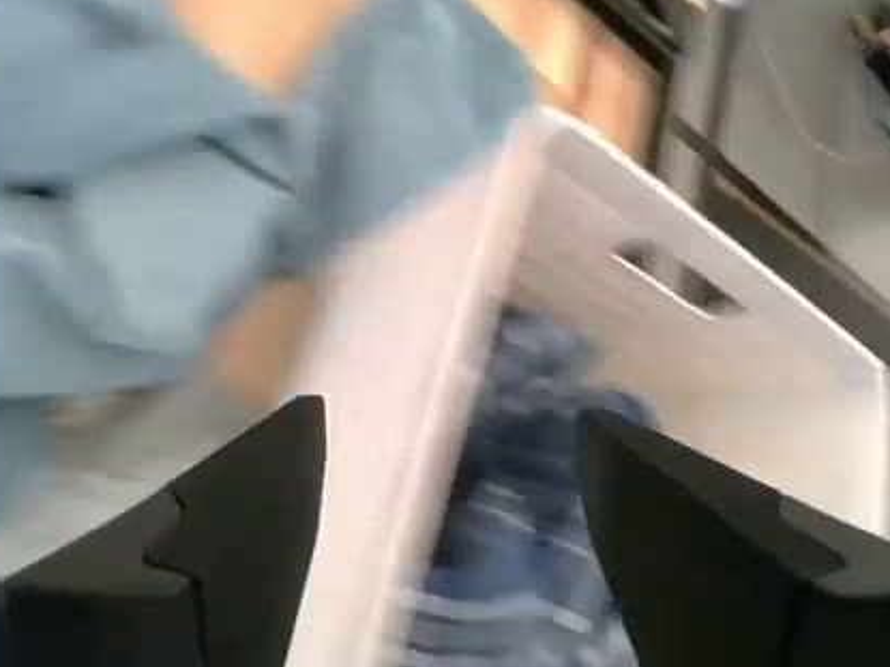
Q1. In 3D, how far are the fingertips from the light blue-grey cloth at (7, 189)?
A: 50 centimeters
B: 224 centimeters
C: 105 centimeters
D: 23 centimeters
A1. D

